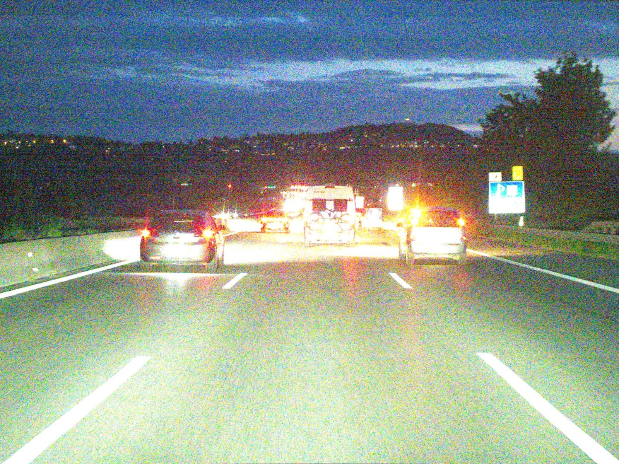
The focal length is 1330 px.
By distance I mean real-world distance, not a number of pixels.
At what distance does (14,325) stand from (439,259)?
66.3 ft

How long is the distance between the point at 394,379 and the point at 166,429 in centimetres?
337

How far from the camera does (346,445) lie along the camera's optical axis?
866 cm

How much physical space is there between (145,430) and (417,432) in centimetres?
187

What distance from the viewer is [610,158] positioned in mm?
77616

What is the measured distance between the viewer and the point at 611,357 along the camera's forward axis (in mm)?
13984

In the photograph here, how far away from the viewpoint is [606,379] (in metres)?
12.2

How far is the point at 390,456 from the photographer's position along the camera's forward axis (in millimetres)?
8264

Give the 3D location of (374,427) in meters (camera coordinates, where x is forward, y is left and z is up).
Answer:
(9.35, -0.46, -1.37)

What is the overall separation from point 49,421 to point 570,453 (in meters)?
3.67

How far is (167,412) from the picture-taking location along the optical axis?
393 inches

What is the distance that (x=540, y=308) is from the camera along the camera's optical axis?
2104 centimetres

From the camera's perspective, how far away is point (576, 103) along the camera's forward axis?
7933 cm

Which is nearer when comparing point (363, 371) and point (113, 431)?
point (113, 431)

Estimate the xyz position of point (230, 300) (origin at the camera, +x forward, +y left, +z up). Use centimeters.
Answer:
(2213, 132, -113)

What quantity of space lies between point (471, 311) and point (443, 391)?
866cm

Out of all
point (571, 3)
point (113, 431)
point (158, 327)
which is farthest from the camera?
point (571, 3)

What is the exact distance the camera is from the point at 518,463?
8065 millimetres

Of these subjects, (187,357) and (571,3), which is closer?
(187,357)

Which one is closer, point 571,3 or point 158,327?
point 158,327

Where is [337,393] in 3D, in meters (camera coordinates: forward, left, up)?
(11.17, -0.23, -1.35)

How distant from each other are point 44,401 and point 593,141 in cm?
6985

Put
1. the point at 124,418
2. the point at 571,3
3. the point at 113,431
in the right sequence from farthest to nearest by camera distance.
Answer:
the point at 571,3 → the point at 124,418 → the point at 113,431
